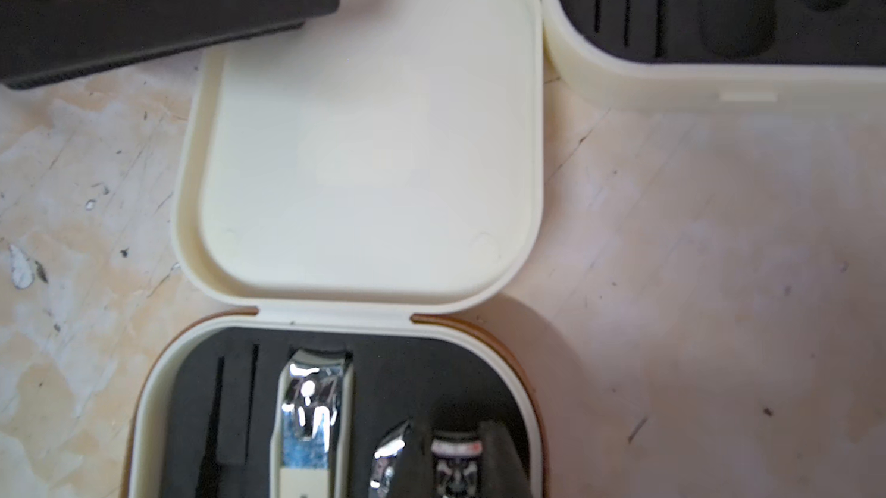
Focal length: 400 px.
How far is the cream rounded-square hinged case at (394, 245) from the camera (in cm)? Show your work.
True size ≈ 11.0 cm
Endpoints: (175, 247), (532, 244)
Size in pixels = √((532 - 175)² + (247 - 244)²) = 357 px
Depth = focal length × true size / size in pixels = 400 × 11.0 / 357 = 12.3 cm
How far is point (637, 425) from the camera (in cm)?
10.8
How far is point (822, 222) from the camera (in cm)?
10.8
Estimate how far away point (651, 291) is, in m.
0.11
